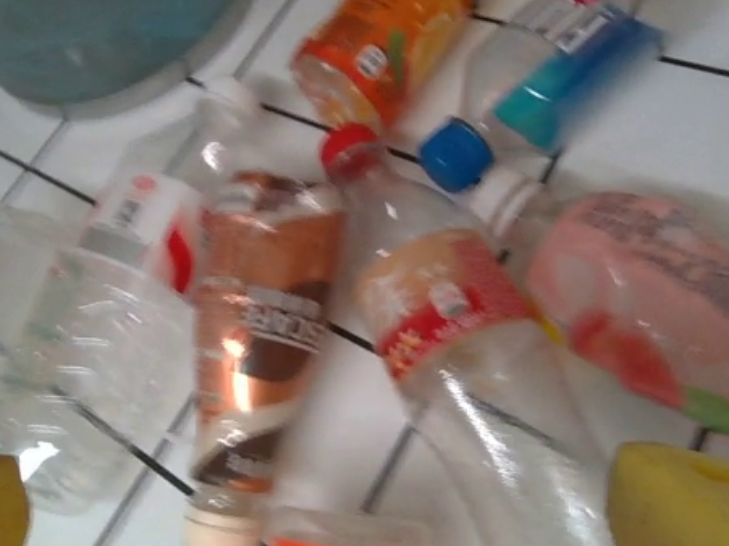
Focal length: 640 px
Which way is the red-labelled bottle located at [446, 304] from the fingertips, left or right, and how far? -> right: 52 millimetres
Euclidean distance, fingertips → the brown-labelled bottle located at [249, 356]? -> 170 millimetres
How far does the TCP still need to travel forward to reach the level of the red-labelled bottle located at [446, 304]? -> 132 millimetres
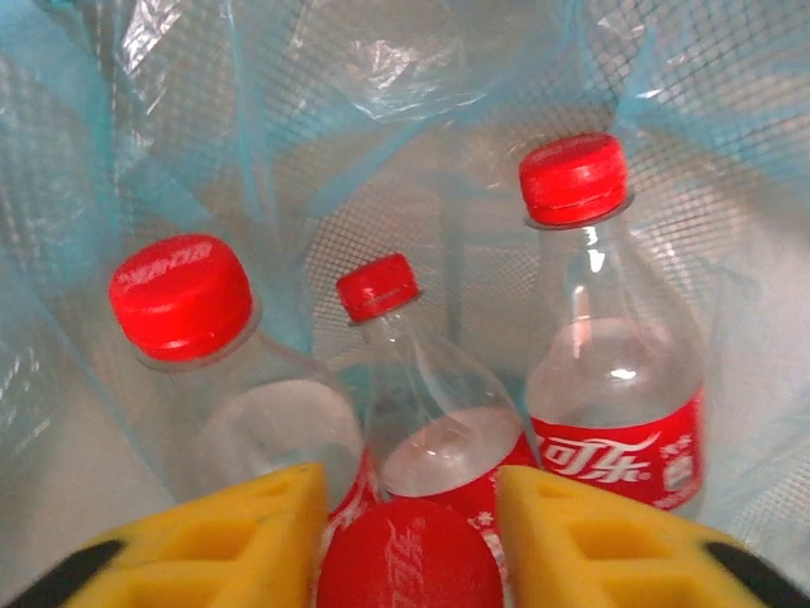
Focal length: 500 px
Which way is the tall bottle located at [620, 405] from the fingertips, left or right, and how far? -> right: 67 millimetres
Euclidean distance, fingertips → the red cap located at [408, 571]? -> 17 millimetres
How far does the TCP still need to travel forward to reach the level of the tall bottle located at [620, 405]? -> 59 millimetres
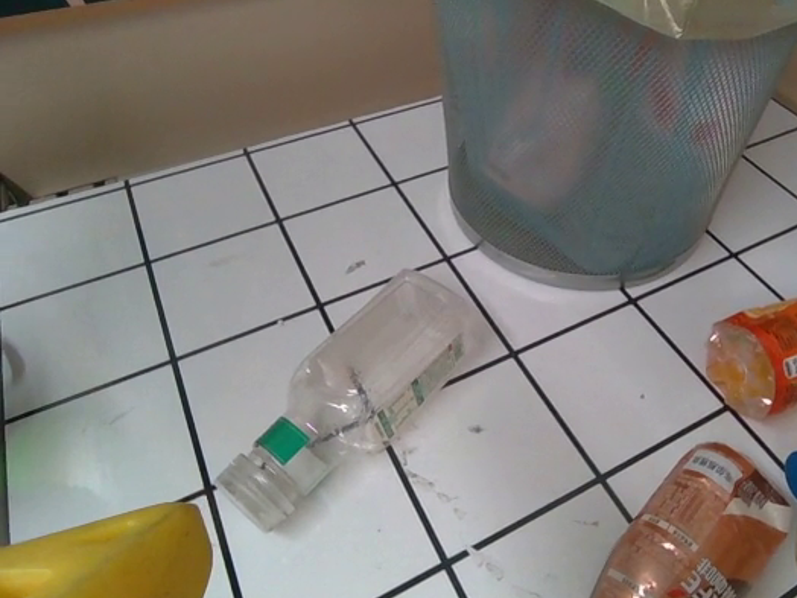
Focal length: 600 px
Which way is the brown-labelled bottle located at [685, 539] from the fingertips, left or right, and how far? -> right: 87 millimetres
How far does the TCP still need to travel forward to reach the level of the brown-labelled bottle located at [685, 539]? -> 127 millimetres
